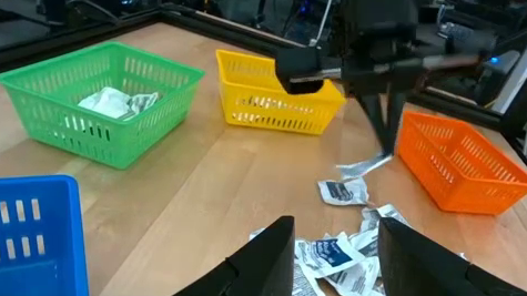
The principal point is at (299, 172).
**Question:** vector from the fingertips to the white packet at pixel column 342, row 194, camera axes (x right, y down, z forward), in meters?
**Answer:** (0.034, 0.004, 0.265)

